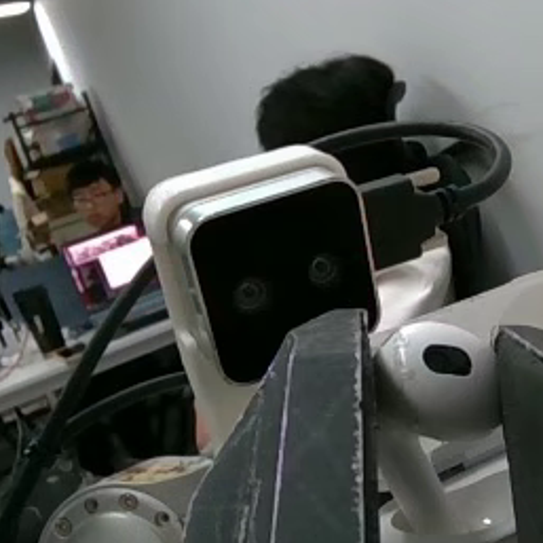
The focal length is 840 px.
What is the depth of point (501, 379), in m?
0.097
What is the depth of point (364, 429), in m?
0.071
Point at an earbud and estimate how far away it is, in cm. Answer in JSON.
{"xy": [434, 370], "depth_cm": 9.9}
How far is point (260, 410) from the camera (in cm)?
7.5
